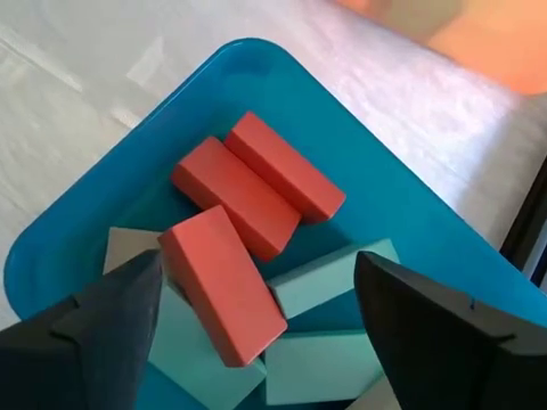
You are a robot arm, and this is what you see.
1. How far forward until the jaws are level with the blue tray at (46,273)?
2.3 centimeters
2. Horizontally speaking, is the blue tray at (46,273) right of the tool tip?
no
